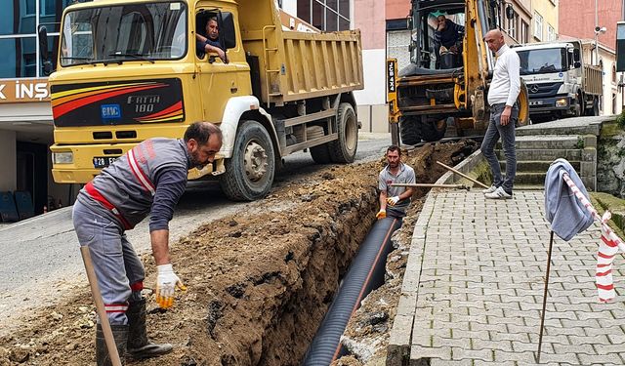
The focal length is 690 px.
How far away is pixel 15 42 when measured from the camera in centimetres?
1716

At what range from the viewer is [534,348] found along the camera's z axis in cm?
408

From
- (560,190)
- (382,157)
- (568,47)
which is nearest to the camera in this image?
(560,190)

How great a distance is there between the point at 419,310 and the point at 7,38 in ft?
51.2

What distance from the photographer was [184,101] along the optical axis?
834cm

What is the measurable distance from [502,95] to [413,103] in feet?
19.8

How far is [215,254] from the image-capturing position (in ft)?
22.6

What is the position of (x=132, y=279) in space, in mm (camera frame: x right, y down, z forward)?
(-1152, 618, 4441)

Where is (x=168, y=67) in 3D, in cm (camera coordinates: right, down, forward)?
(-173, -138, 835)

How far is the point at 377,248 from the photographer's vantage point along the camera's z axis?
895 cm

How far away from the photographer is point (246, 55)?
10.1 metres

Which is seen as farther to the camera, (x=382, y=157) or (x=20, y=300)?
(x=382, y=157)

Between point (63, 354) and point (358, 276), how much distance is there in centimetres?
426

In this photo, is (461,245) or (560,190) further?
(461,245)

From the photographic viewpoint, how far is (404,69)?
14.3 m

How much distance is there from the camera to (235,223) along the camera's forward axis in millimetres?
8180

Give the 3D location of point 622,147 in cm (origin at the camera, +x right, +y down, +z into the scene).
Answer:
(473, -54, 1059)

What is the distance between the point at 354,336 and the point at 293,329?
171 centimetres

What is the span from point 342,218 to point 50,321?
4.62 m

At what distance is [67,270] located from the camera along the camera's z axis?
682 cm

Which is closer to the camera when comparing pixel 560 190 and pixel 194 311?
pixel 560 190

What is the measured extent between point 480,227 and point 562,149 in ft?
12.4

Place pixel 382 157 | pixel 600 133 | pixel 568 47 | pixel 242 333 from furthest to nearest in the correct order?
pixel 568 47
pixel 382 157
pixel 600 133
pixel 242 333
